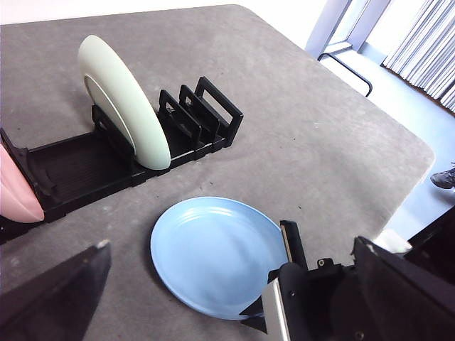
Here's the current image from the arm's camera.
Would the gripper still be short of the black plate rack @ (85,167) after advancing 8 inches in the direction it points? Return a boolean.
=> True
how much distance between gripper fingers and the pink plate @ (13,191)
=> Looks like 11.4 inches.
In this camera frame, is the pale green plate @ (124,99) above or below where the gripper is pointing, i.e. should it move up or down?
=> The gripper should go up.
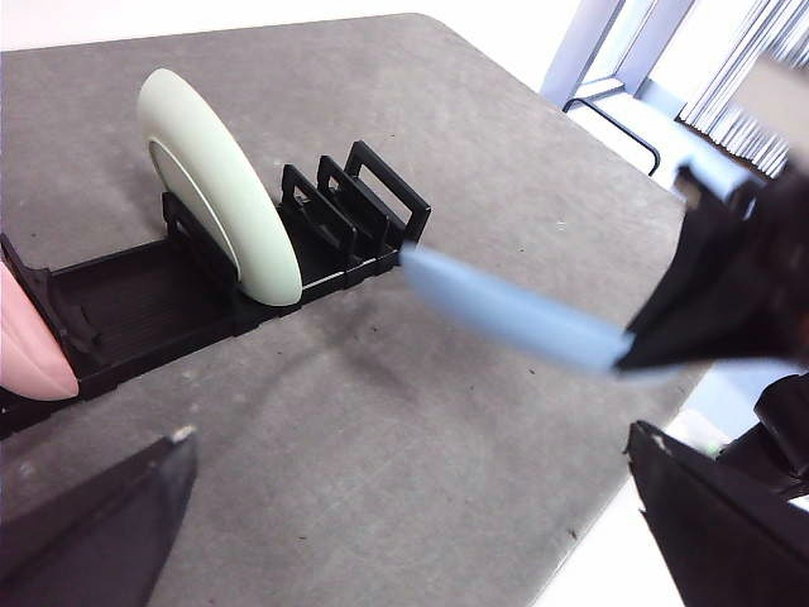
Would the gripper still be short of the plate @ (506,315) after advancing 5 inches in the direction it points? Return a boolean.
=> True
how much distance between gripper fingers and the rack @ (127,305)
=> Looks like 17.0 inches.
